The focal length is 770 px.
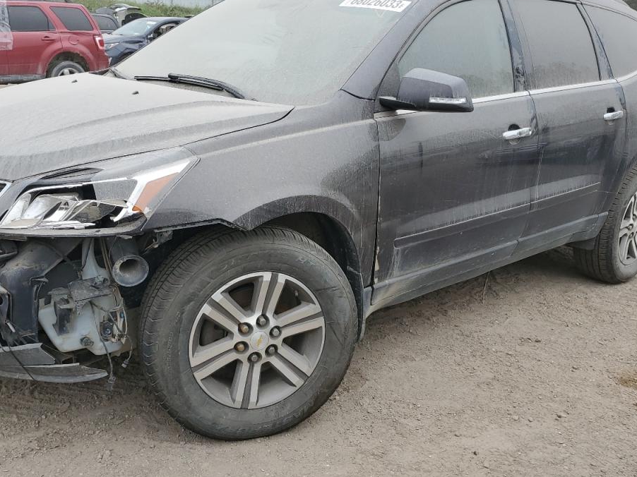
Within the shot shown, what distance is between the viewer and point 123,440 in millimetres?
2972

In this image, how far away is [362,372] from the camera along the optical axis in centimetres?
367

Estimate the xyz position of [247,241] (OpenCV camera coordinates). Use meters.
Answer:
(-0.26, 0.01, 2.82)

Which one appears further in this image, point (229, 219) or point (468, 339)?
point (468, 339)

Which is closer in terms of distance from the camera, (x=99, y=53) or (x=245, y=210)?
(x=245, y=210)

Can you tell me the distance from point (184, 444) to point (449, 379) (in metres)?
1.33

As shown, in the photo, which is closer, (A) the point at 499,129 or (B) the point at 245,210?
(B) the point at 245,210

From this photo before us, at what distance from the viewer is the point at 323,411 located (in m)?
3.29

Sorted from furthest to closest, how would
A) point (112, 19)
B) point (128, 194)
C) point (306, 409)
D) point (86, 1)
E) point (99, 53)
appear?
point (86, 1), point (112, 19), point (99, 53), point (306, 409), point (128, 194)

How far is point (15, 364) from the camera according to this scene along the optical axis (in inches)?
102

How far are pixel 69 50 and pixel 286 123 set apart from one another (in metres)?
11.3

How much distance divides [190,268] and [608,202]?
2991mm

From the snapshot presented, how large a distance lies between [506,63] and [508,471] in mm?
1993

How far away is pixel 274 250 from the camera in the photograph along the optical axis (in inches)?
112

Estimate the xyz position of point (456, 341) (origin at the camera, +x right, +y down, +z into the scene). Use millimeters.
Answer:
(723, 542, 4079)

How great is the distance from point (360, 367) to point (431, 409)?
17.9 inches

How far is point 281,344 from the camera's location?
9.75ft

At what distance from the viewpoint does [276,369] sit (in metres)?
2.99

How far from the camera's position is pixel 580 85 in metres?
4.31

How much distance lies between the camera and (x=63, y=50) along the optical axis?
13014 mm

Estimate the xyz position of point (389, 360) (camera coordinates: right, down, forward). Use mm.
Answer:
(348, 600, 3819)

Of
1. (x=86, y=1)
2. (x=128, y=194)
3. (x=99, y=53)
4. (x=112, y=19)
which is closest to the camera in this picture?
(x=128, y=194)

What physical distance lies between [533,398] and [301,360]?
46.5 inches
